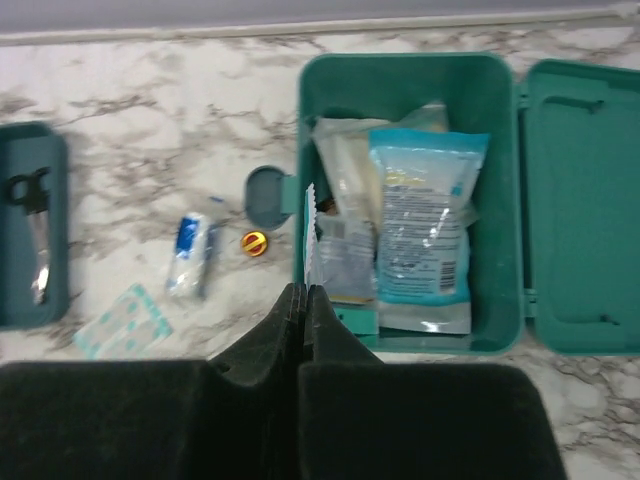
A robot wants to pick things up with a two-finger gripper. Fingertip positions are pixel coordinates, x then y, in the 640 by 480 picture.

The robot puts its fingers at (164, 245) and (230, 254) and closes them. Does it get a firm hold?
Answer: Yes

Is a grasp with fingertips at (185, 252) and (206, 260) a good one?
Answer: No

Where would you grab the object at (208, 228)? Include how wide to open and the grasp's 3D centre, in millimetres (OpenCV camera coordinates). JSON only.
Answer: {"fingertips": [[171, 251], [219, 261]], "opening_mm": 52, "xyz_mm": [-130, 14, 400]}

